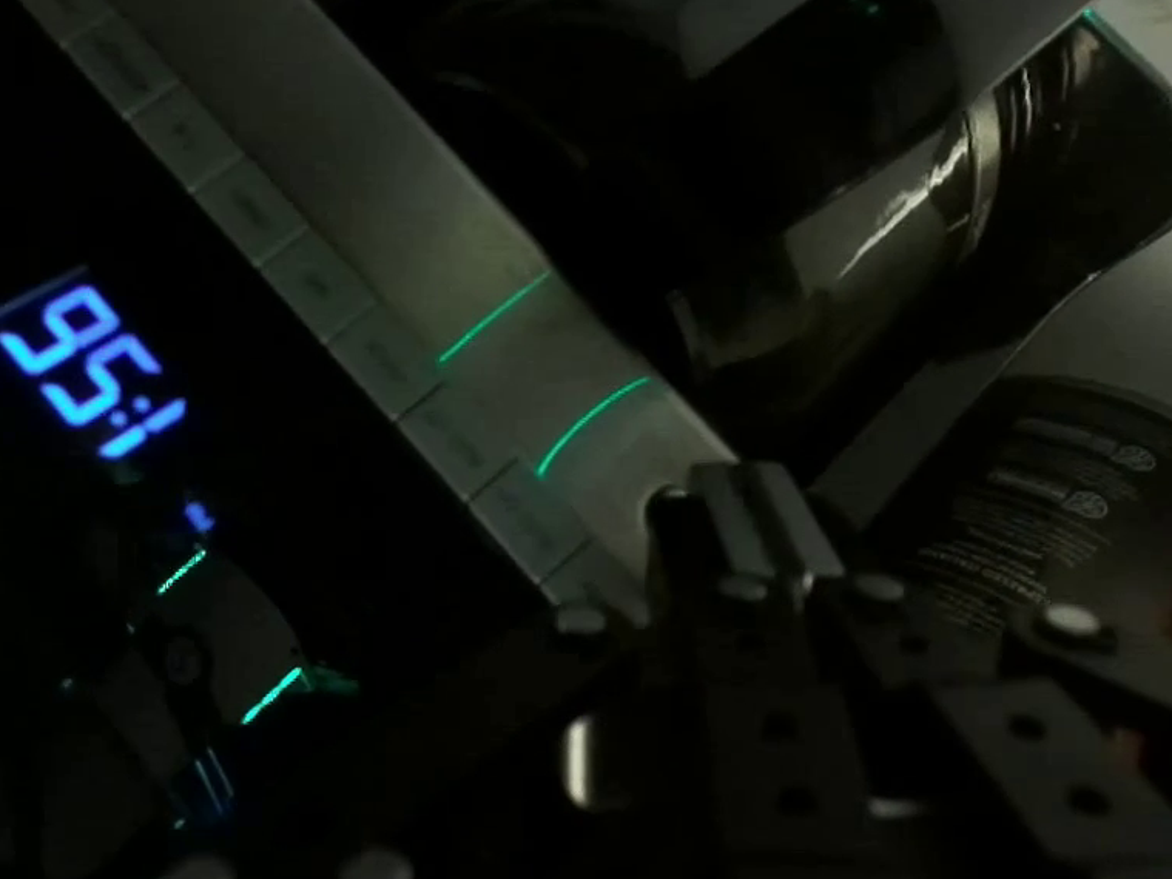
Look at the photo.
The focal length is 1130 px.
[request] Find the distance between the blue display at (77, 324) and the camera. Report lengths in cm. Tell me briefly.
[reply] 16.3 centimetres, roughly.
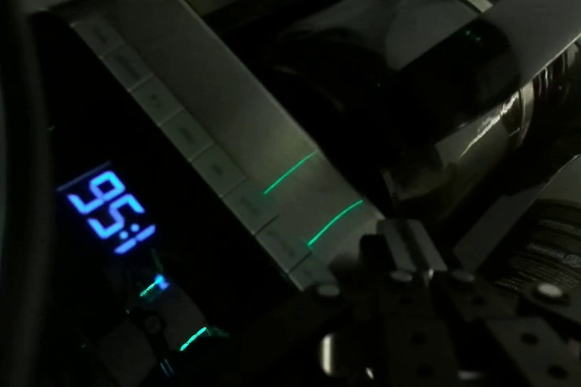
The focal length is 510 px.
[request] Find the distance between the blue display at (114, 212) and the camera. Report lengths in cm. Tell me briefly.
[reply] 15.4 centimetres, roughly.
